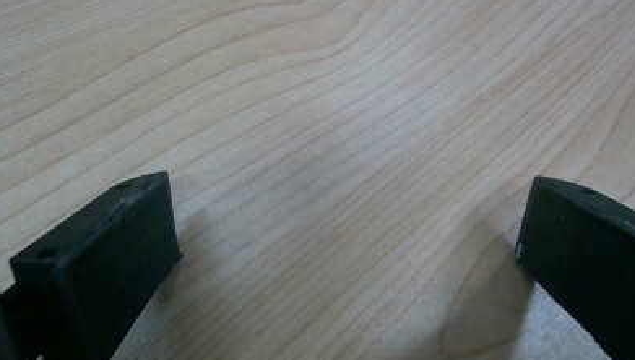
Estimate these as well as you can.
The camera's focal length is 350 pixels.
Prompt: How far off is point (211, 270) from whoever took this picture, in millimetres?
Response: Point (211, 270) sits about 97 mm away.

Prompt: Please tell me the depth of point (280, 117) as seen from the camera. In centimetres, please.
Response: About 11.8 cm.

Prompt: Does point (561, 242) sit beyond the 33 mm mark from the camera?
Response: yes

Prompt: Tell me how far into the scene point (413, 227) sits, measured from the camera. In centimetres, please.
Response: Around 10.4 cm.

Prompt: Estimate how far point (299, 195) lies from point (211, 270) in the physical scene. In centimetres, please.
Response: Looks like 3.3 cm.

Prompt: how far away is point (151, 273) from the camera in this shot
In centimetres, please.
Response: 7.5 cm.

